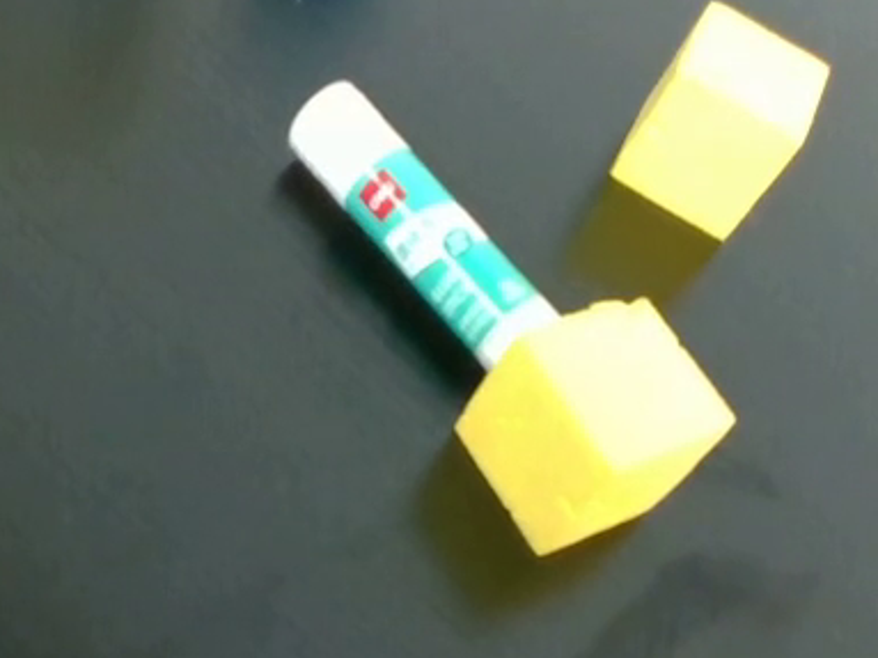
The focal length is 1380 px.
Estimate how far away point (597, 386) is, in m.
0.257
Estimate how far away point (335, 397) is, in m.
0.278
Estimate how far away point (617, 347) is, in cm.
26.4
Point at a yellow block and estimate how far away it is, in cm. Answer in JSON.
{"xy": [725, 120], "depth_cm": 33.0}
